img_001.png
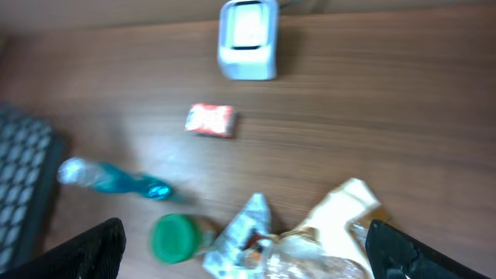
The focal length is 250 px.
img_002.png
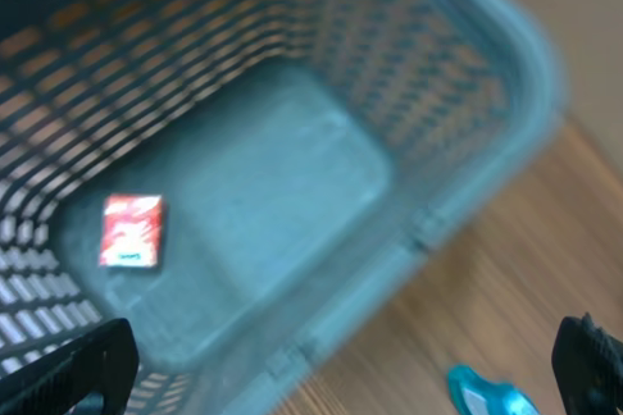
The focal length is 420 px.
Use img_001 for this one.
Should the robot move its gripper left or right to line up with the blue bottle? left
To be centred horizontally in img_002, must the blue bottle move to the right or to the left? left
